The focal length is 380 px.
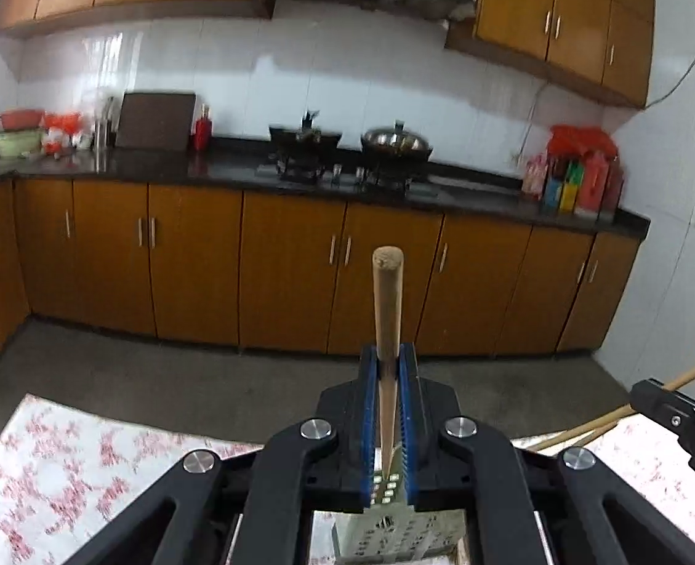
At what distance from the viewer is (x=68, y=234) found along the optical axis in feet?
4.024

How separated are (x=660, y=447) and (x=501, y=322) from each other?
1165mm

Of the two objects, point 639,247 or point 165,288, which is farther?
point 639,247

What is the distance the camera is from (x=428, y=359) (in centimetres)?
169.4

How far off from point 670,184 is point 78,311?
9.217 ft

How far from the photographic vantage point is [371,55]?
5.107 feet

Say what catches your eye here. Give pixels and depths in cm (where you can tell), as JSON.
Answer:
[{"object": "pale green perforated utensil holder", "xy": [399, 536], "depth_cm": 27.8}, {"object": "wooden chopstick", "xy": [387, 315]}]

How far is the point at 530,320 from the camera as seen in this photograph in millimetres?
1605

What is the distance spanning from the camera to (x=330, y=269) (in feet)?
4.605

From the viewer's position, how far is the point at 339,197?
129.0 cm

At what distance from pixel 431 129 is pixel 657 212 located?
124.0 centimetres

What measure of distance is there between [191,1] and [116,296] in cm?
123.8

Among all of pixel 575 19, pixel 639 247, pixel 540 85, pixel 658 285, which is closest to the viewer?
pixel 575 19

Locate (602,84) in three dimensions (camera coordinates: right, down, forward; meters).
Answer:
(1.211, -0.948, 1.336)

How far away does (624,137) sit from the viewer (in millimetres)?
1585

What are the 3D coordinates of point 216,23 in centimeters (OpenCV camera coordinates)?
(-65.9, -120.3, 141.7)

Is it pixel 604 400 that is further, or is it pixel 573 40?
pixel 604 400

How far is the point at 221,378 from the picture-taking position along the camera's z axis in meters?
1.394
